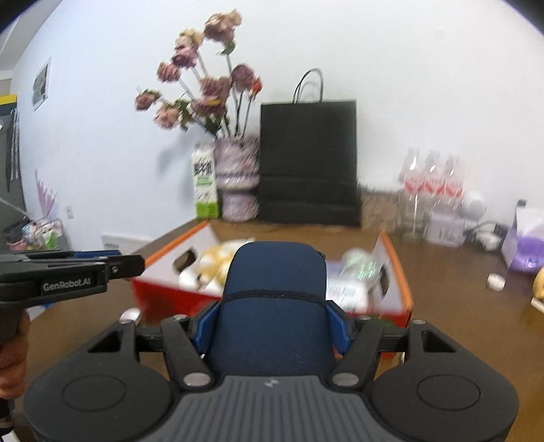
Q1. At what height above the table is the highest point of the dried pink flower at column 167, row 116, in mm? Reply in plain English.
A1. Measured up from the table, the highest point of the dried pink flower at column 167, row 116 is at 341 millimeters.

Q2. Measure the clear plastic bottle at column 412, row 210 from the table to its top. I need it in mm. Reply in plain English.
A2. As it sits, the clear plastic bottle at column 412, row 210 is 162 millimeters tall.

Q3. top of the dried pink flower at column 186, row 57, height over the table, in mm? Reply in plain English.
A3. Measured up from the table, the highest point of the dried pink flower at column 186, row 57 is at 473 millimeters.

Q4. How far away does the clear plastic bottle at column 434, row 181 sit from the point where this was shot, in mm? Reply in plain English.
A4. The z-distance from the camera to the clear plastic bottle at column 434, row 181 is 559 millimeters.

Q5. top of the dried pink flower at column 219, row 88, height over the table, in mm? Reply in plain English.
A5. The top of the dried pink flower at column 219, row 88 is 385 millimeters above the table.

